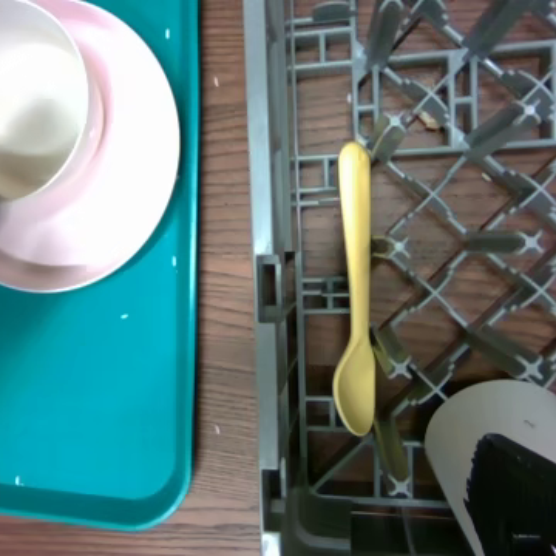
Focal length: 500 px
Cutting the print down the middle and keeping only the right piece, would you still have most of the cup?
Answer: no
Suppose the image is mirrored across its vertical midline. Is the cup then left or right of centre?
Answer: right
